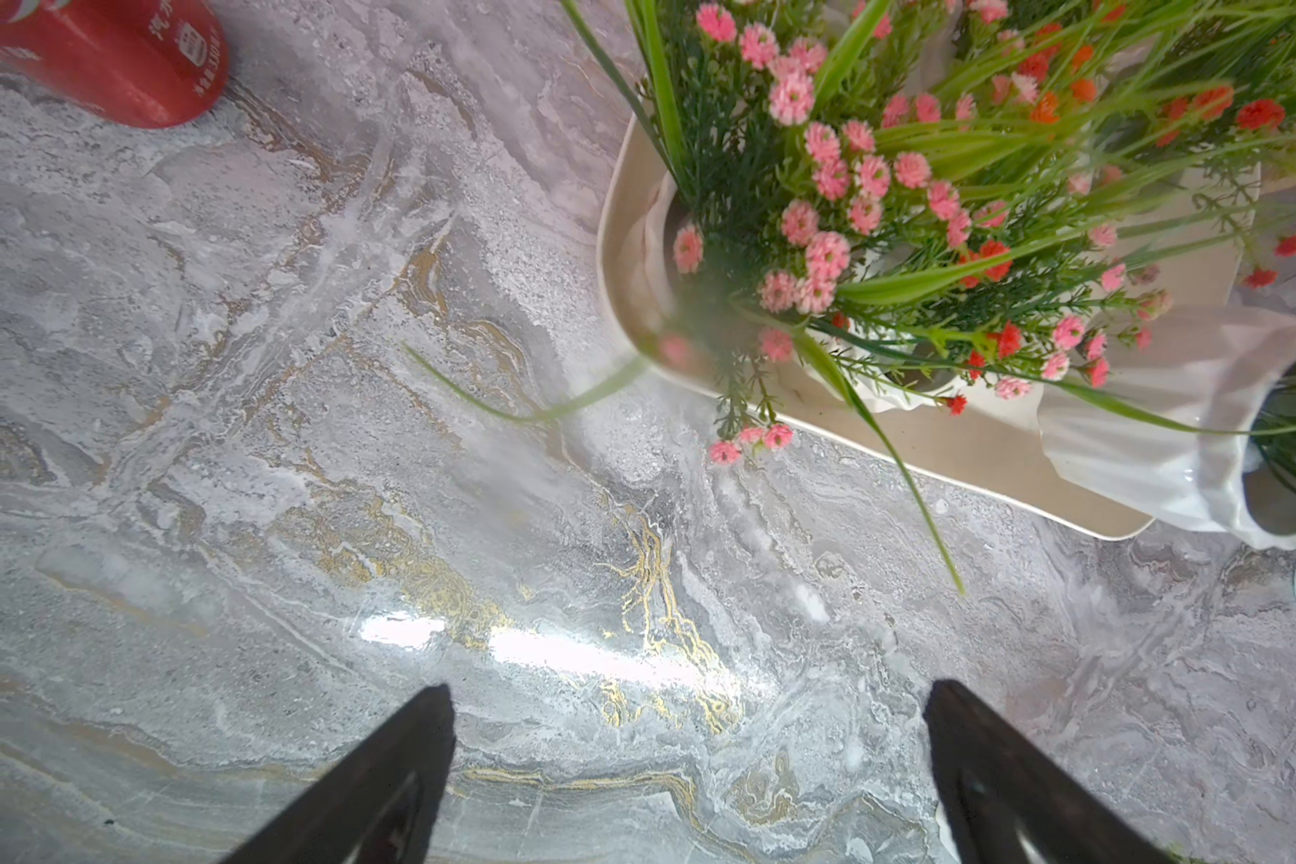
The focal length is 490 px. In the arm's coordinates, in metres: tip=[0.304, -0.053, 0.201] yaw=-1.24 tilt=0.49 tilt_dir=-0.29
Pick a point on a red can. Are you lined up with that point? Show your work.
Red can: pixel (128, 56)
Spot straight below the gripper: (592, 499)
Offset right in the image ≈ -0.162 m
Offset up in the image ≈ 0.166 m
Image right, in the arm's axes = (cos(yaw), sin(yaw)) = (cos(-1.24), sin(-1.24)) = (0.325, -0.946)
Image up, in the arm's axes = (-sin(yaw), cos(yaw)) = (0.946, 0.325)
Move = offset right × image right + offset up × image up = -0.162 × (0.325, -0.946) + 0.166 × (0.946, 0.325) = (0.104, 0.207) m
New position = tip + move = (0.304, -0.053) + (0.104, 0.207) = (0.408, 0.154) m
Length of the move = √(0.104² + 0.207²) = 0.232 m
Lined up (within 0.02 m)? 0.232 ≥ 0.02, so no
